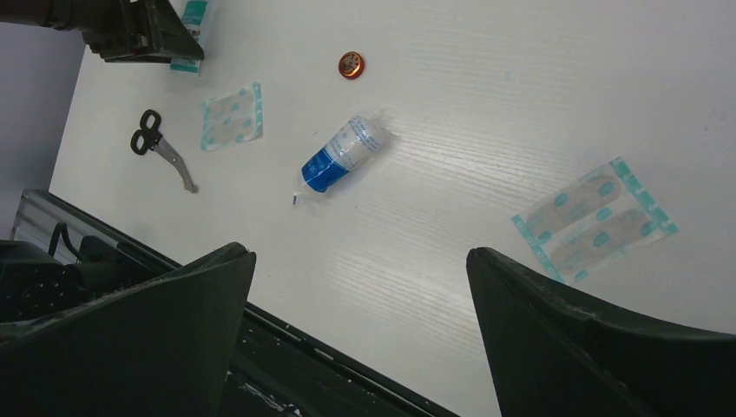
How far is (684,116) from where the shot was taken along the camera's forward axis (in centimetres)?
25.8

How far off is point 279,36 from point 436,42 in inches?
7.14

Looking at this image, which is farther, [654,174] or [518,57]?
[518,57]

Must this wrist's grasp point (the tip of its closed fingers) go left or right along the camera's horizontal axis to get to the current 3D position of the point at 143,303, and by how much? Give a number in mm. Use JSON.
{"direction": "left", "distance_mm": 47}

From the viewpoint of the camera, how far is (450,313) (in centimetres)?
31.7

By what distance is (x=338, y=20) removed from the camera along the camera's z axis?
382 mm

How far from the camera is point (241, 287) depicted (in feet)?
0.454

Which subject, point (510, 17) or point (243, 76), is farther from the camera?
point (243, 76)

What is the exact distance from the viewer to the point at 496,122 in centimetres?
31.1

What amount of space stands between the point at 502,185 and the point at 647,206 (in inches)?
3.94

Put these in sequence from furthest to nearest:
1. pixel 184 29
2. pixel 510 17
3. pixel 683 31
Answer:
pixel 184 29 > pixel 510 17 > pixel 683 31

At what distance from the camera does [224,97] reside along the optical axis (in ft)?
1.447

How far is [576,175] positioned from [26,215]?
77.9cm

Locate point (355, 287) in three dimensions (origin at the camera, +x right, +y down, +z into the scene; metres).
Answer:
(-0.009, 0.076, 0.355)

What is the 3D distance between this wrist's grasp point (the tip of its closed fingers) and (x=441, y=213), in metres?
0.189

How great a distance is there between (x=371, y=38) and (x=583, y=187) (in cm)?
23.4

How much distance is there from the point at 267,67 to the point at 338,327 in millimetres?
290

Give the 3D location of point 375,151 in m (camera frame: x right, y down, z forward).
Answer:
(0.010, -0.052, 0.352)

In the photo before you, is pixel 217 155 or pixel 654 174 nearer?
pixel 654 174

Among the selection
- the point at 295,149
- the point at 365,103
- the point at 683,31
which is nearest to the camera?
the point at 683,31

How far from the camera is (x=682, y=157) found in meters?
0.257

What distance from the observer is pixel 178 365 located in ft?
0.302

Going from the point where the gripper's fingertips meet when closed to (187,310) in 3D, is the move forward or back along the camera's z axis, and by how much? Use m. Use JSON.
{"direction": "back", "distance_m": 0.053}

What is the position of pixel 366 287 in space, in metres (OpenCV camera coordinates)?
(0.001, 0.075, 0.350)

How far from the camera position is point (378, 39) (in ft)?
1.187

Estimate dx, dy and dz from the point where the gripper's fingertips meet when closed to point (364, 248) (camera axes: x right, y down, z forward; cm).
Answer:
(0.2, 2.1, 20.4)

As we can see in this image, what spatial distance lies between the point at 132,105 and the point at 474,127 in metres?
0.464
